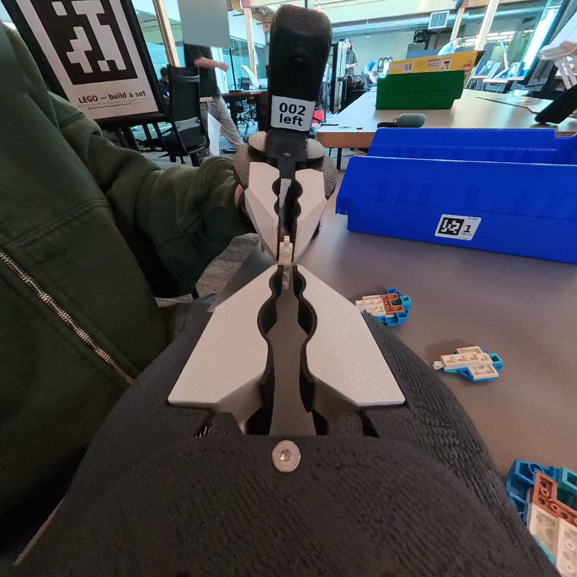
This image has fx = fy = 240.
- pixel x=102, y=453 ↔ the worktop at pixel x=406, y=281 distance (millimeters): 277
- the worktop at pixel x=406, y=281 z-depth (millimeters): 267
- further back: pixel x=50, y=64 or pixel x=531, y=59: pixel x=531, y=59
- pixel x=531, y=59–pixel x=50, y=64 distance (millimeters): 6677
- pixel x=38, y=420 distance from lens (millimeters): 200
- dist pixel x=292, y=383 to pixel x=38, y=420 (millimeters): 214
